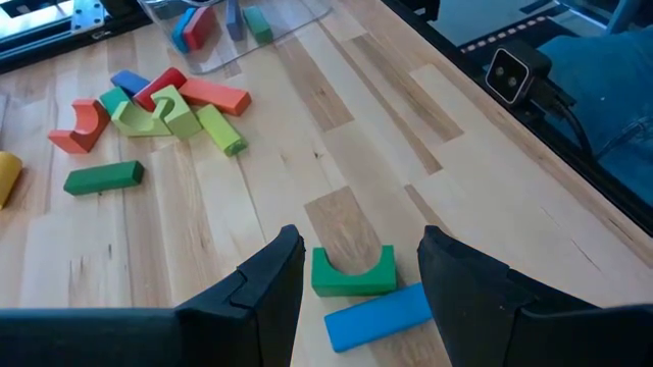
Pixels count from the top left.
**Listing the red block located at (170, 77) and the green arch block located at (332, 283) by position from left to right, someone accidentally reversed the order. Which ended up last, the red block located at (170, 77) or the green arch block located at (332, 283)?**
the red block

**For a time-of-flight sensor at the lens, would the red block located at (170, 77) or the green arch block located at (332, 283) return its echo earlier? Answer the green arch block located at (332, 283) or the red block located at (170, 77).**
the green arch block

**If the picture were rotated 270 degrees clockwise, would the green arch block located at (332, 283) appear above or below the red block located at (170, 77)?**
above

